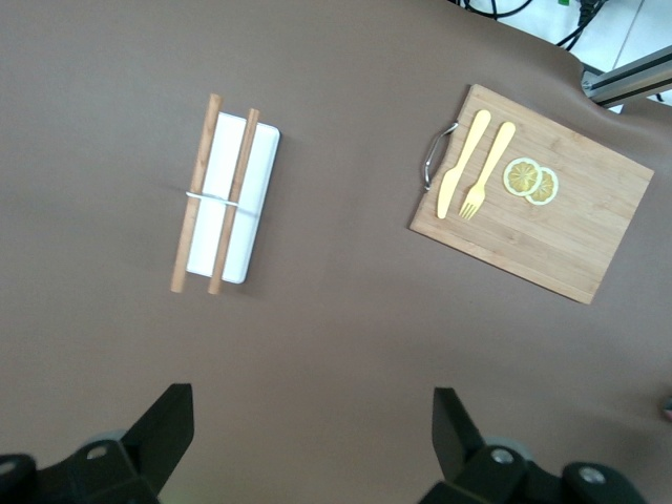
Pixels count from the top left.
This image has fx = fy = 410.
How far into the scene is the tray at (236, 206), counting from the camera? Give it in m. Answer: 0.519 meters
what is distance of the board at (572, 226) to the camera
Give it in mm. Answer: 648 millimeters
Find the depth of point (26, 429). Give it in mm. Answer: 631 millimeters
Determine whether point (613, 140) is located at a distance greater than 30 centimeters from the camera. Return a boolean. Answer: true
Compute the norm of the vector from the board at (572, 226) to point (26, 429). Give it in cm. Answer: 92.0 centimeters
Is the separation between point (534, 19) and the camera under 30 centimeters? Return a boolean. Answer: false
